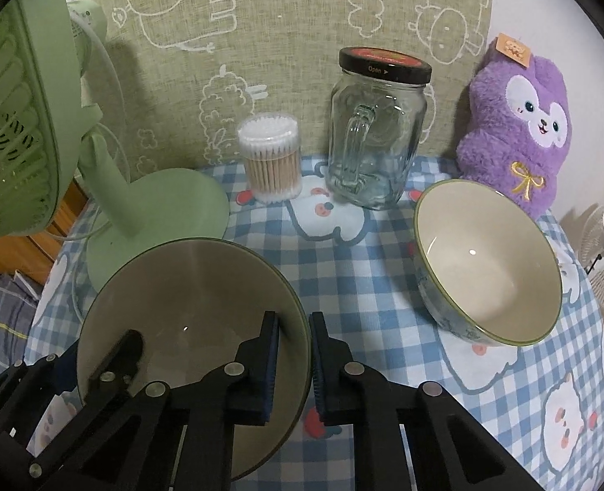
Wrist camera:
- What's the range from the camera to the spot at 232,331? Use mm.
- 139mm
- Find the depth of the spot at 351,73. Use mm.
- 147mm
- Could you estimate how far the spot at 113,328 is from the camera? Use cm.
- 11.1cm
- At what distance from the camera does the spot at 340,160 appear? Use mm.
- 202mm
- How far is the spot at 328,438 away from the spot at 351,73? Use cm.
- 24.2cm
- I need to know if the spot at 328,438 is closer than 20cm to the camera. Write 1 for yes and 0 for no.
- 1
